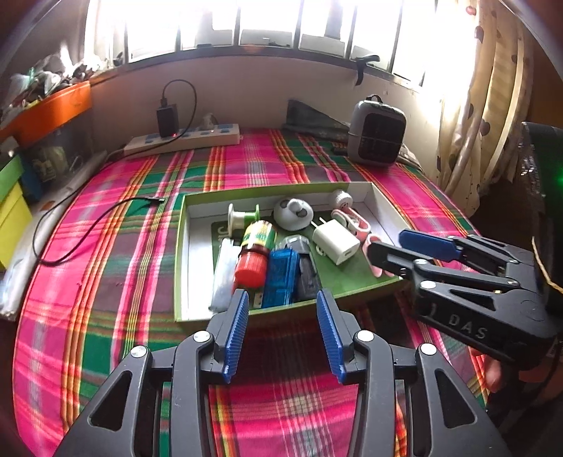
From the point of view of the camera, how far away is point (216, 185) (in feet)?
0.971

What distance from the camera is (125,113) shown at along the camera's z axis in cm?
36.6

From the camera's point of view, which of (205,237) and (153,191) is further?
(153,191)

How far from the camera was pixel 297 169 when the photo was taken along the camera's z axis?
0.344 m

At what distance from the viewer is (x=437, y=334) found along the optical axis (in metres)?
0.164

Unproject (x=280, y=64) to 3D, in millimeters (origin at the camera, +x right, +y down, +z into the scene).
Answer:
(-2, -406, 386)

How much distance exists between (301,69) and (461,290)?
21.31 inches

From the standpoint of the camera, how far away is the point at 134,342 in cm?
13.7

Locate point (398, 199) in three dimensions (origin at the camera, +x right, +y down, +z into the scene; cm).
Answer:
(20.0, -6.7, 32.6)

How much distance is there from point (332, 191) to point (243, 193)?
0.112 metres

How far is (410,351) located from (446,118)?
0.659m

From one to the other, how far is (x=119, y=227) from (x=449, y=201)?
0.591m

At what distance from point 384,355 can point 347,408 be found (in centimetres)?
10.4

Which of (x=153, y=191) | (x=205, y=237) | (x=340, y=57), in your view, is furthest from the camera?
(x=340, y=57)

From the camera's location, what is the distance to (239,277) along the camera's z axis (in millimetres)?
171

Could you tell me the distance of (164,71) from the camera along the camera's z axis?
1.094 ft

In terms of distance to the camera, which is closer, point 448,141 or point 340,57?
point 340,57

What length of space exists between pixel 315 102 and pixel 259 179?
319 mm

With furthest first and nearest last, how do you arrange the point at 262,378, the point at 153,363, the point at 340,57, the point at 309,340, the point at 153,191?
the point at 340,57, the point at 153,191, the point at 309,340, the point at 262,378, the point at 153,363

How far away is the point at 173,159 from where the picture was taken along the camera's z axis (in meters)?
0.357

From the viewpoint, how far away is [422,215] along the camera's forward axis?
304 mm

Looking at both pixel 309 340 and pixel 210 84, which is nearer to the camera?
pixel 309 340

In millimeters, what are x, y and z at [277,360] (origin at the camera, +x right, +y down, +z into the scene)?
(-3, 93, 147)
